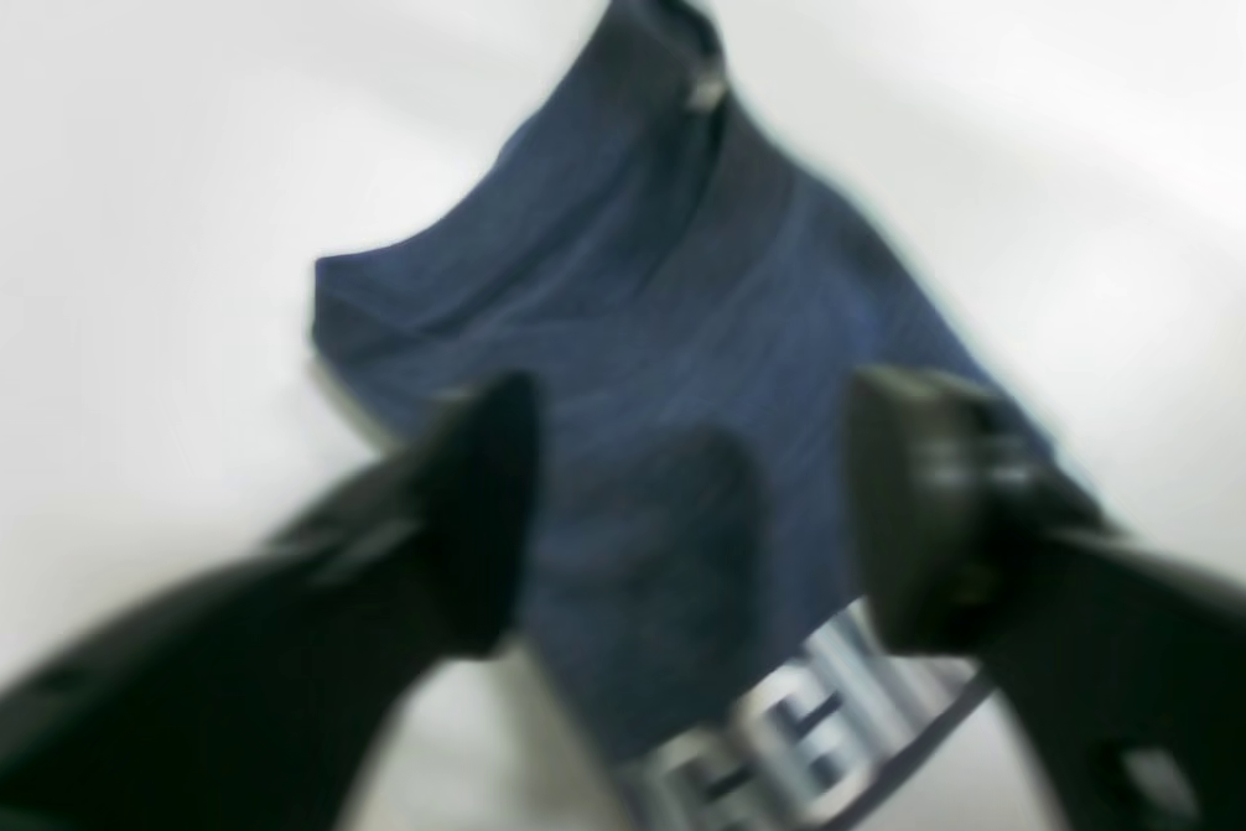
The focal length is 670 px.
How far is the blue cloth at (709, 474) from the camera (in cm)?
20.5
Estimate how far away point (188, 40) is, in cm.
25.6
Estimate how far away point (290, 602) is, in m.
0.06
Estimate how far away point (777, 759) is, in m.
0.18
